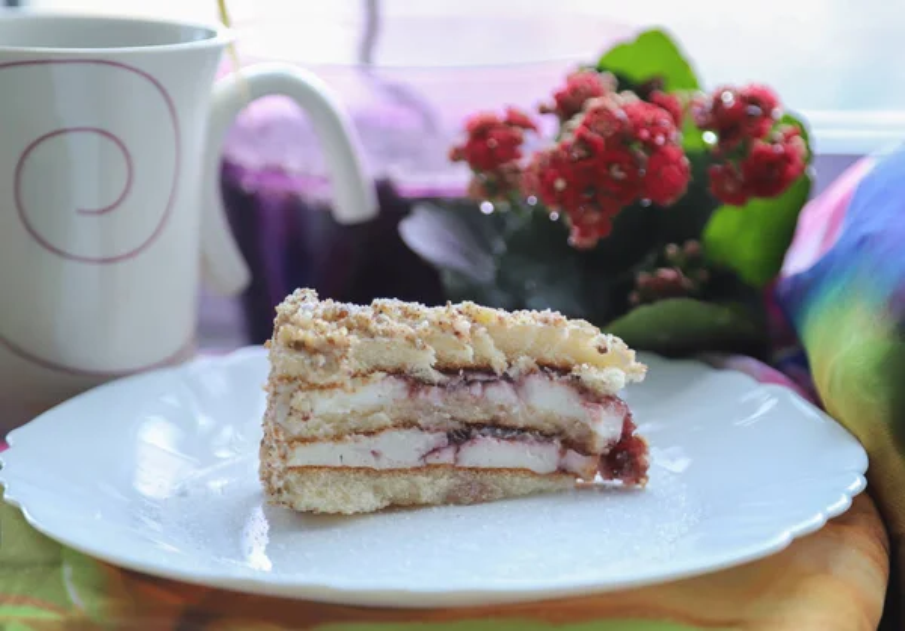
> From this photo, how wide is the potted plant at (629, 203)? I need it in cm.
14.5 centimeters
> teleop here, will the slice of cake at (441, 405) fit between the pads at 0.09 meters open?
yes
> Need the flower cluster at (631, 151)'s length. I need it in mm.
116 millimeters
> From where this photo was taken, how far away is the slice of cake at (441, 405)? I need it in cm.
55.7 centimeters
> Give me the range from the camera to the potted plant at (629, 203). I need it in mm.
621 millimeters
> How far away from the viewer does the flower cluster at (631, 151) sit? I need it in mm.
611 millimeters
